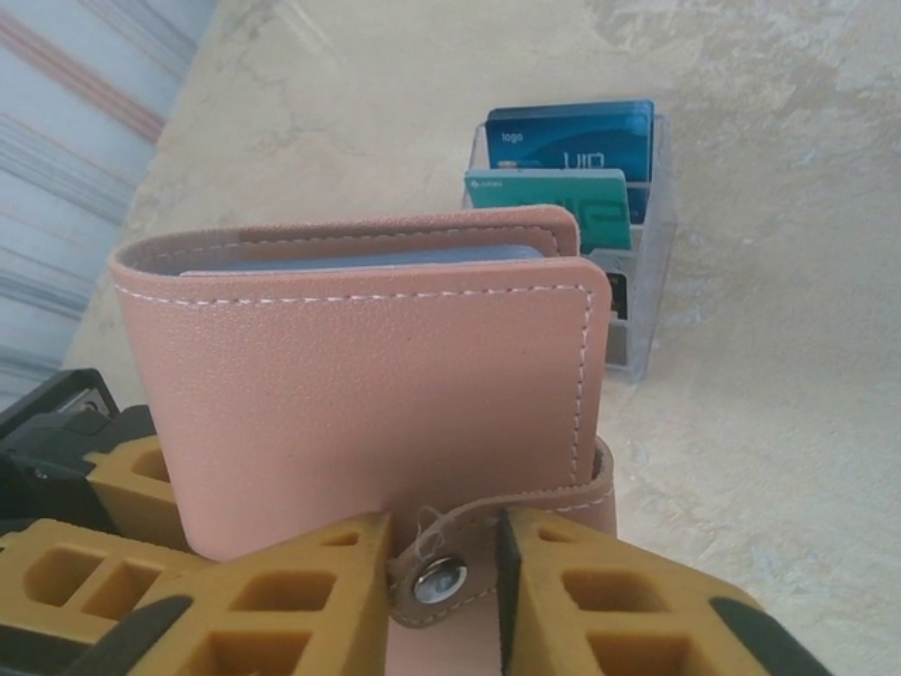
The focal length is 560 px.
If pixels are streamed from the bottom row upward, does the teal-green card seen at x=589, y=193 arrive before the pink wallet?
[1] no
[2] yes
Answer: 1
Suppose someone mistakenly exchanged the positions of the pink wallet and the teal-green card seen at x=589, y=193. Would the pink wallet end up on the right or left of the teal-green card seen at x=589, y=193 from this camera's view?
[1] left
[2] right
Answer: 2
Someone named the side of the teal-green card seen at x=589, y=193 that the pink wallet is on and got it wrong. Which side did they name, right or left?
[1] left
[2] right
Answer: 2
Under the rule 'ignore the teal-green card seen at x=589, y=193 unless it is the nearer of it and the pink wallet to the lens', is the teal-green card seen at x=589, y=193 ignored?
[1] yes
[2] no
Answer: 1
